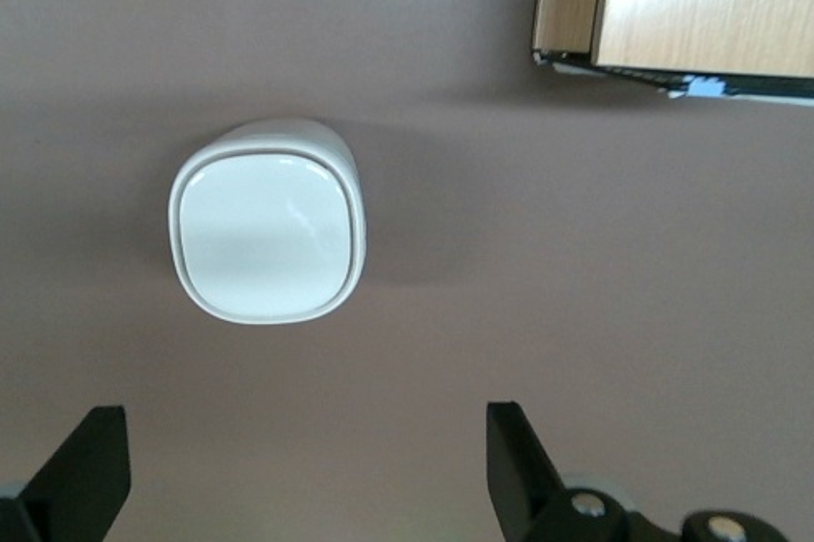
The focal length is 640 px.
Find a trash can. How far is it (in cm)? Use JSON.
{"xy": [265, 240], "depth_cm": 43.7}
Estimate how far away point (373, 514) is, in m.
0.65
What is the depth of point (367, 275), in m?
0.59
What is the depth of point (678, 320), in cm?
59.5
